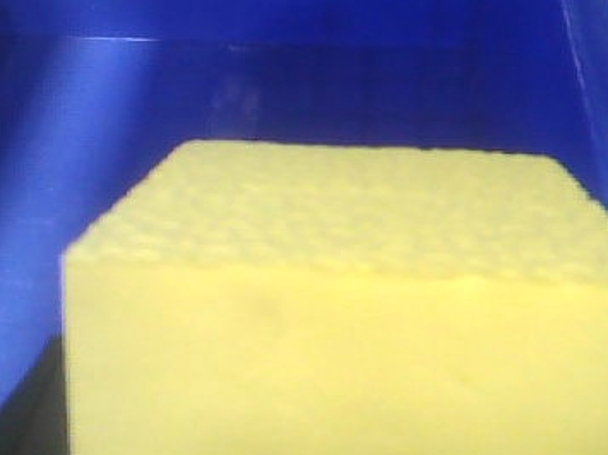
### Compute the depth of the deep blue bin at column 12, row 224 in camera coordinates. Report lengths in millimetres. Write "null" for anything that's not in the picture.
435 mm

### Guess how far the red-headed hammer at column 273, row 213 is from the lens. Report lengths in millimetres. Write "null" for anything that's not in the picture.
null

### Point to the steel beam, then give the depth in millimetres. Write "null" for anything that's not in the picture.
null

